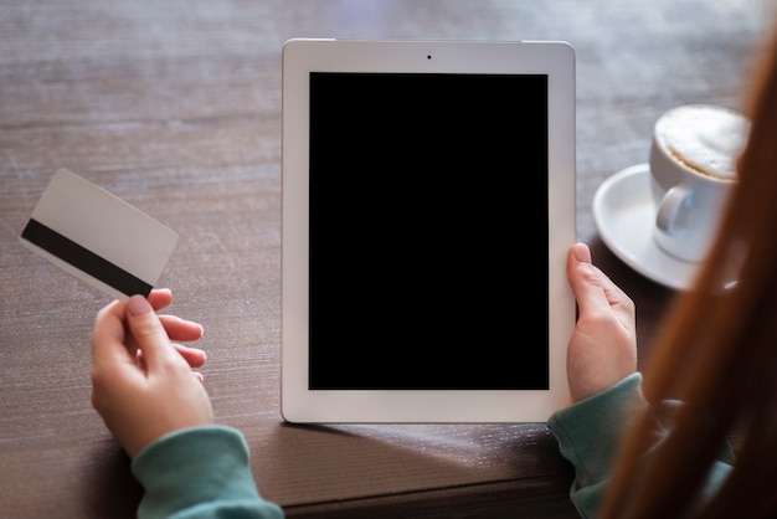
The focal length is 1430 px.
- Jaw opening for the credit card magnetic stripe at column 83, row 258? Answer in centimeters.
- 1.3 cm
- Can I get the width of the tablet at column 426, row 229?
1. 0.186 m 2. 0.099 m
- 1
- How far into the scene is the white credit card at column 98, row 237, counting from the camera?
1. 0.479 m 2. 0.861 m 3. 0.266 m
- 2
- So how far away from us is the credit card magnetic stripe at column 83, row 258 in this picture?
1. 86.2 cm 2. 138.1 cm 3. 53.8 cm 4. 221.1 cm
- 1
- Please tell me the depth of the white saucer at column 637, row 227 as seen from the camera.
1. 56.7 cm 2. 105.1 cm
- 2
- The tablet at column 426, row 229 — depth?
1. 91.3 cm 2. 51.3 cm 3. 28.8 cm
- 1
